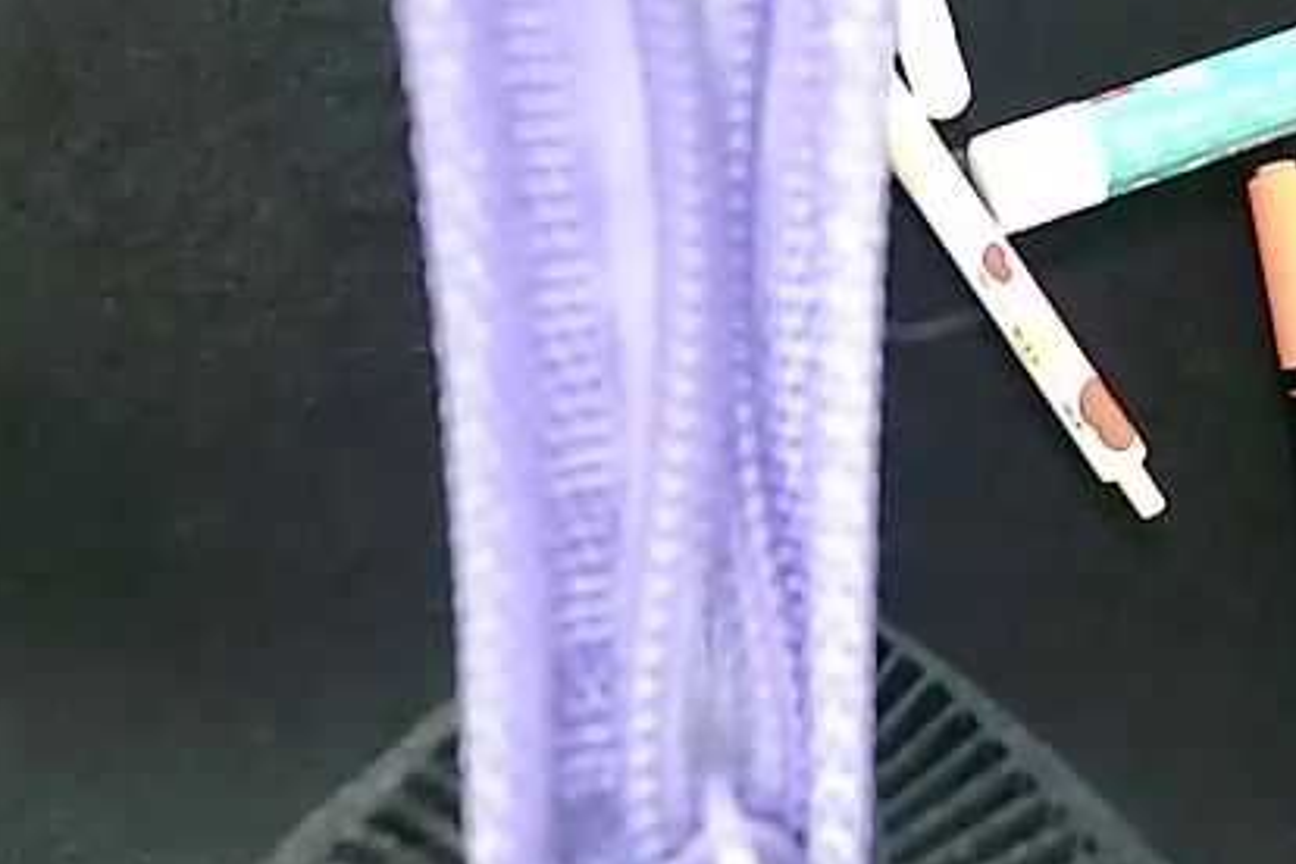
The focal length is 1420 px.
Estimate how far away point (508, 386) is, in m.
0.090
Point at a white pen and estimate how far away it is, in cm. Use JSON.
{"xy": [1094, 417], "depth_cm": 27.3}
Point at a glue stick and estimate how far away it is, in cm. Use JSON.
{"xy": [1072, 158], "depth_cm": 26.6}
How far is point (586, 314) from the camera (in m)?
0.093
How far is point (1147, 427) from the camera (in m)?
0.280
